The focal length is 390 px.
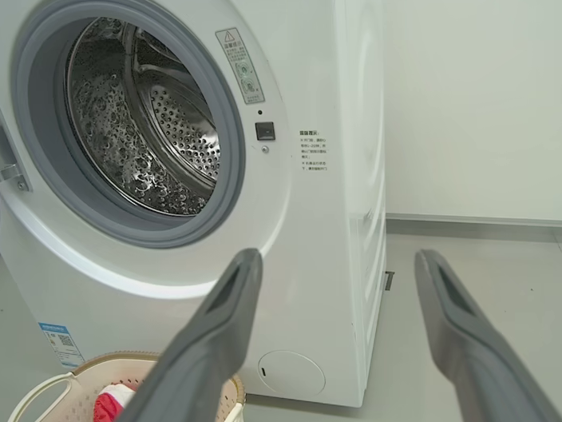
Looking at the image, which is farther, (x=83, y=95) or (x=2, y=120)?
(x=83, y=95)

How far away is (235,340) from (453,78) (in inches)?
36.57

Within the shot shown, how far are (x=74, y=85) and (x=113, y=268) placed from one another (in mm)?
276

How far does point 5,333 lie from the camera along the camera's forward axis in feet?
2.971

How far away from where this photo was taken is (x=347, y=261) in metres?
0.470

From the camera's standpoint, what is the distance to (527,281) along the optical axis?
85.0 cm

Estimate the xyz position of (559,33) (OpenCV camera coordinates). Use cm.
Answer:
(56.6, -36.3, 75.0)

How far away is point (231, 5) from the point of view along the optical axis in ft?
1.281

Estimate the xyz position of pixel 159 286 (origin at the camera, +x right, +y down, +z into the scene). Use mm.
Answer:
(-180, 112, 601)

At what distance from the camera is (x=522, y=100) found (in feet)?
2.721

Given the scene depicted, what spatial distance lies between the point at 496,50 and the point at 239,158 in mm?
668

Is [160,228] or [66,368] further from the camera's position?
[66,368]

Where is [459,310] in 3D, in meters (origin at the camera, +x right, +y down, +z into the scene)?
(0.037, 0.021, 0.079)

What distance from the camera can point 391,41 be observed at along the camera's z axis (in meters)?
0.864

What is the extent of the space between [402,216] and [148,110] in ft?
2.228

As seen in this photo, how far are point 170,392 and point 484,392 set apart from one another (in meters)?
0.053

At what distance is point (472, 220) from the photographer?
3.283 feet

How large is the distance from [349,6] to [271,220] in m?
0.251

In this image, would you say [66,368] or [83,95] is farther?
[66,368]

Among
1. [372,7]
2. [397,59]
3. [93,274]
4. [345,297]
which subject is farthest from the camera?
[397,59]

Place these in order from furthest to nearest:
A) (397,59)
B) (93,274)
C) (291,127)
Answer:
(397,59)
(93,274)
(291,127)

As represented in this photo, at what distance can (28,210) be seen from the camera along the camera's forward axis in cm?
61.1

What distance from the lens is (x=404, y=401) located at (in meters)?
0.614
